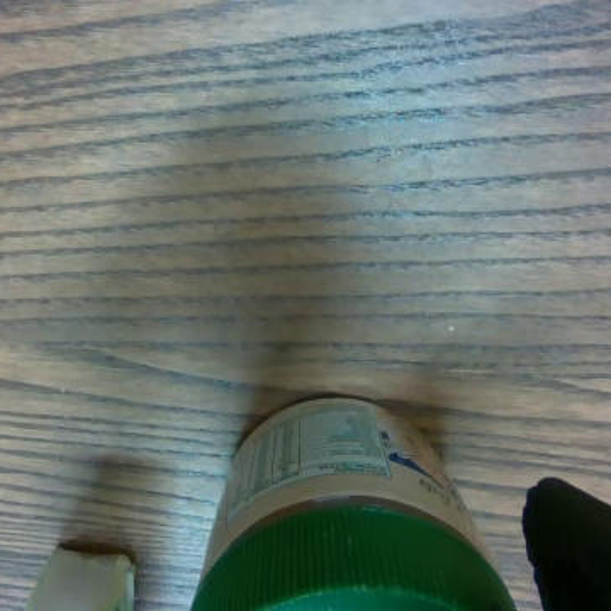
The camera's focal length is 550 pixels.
<question>whats the distance gripper tips -> the green-lidded jar
I need it in mm.</question>
<answer>16 millimeters.</answer>
